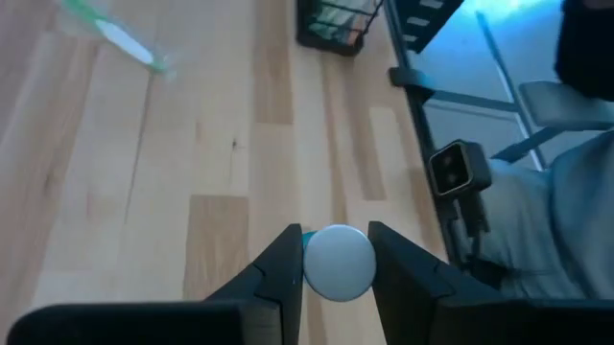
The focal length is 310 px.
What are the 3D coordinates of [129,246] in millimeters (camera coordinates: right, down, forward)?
(-127, 51, 219)

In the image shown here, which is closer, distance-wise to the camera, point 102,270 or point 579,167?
point 102,270

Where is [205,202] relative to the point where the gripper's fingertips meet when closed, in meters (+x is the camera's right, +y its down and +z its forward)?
(-0.092, 0.003, 0.138)

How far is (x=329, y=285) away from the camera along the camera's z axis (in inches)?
3.54

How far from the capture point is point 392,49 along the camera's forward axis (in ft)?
1.301

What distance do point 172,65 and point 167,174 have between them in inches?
4.43

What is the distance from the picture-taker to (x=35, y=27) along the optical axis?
10.46 inches

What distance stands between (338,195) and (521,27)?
109.37 inches

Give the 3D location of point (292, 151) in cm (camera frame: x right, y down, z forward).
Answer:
(-1.6, -2.2, 29.0)

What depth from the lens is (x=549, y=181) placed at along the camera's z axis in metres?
0.655

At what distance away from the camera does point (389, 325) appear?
0.082 metres

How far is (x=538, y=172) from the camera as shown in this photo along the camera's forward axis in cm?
68.1

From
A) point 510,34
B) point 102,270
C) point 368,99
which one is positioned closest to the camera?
point 102,270

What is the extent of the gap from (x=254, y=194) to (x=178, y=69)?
141 millimetres

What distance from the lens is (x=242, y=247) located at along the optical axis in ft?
0.793

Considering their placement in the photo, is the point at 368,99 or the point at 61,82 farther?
the point at 368,99

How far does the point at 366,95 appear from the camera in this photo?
34.9 cm

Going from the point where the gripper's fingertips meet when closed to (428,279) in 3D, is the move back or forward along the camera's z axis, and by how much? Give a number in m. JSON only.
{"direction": "back", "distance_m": 0.044}

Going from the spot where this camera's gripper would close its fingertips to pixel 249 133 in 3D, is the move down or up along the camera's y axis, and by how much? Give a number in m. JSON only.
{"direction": "up", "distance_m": 0.057}

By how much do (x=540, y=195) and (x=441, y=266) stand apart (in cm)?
70.6

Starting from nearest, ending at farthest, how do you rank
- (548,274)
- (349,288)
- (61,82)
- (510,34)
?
(349,288) → (61,82) → (548,274) → (510,34)

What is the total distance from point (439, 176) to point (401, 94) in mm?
116

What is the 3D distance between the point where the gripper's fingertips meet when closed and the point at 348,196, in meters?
0.181

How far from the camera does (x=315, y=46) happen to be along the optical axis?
35.3cm

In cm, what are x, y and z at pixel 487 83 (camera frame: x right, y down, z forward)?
(108.2, -55.5, 186.6)

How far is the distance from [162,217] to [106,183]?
0.049 metres

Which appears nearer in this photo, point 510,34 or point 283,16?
point 283,16
